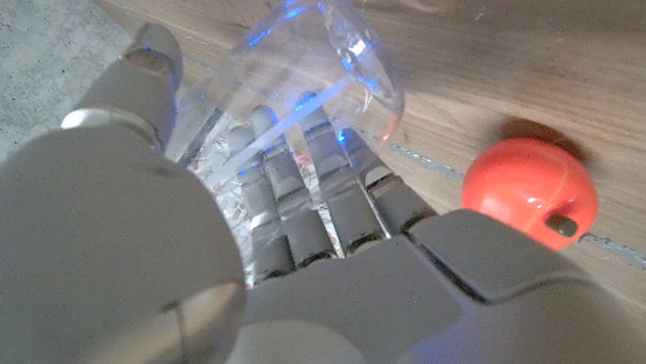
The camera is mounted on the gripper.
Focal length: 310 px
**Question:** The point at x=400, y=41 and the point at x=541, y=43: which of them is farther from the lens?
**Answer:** point at x=400, y=41

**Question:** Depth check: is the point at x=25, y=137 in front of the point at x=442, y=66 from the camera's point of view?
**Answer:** No

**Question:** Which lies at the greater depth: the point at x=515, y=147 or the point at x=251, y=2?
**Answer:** point at x=251, y=2

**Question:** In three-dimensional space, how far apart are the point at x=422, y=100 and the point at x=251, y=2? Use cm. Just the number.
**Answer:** 14.5

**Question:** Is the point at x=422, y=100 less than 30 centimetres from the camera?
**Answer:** Yes

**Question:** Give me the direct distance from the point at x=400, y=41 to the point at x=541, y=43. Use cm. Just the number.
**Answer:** 6.7

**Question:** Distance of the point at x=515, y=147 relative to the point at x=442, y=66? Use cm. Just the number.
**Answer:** 5.3

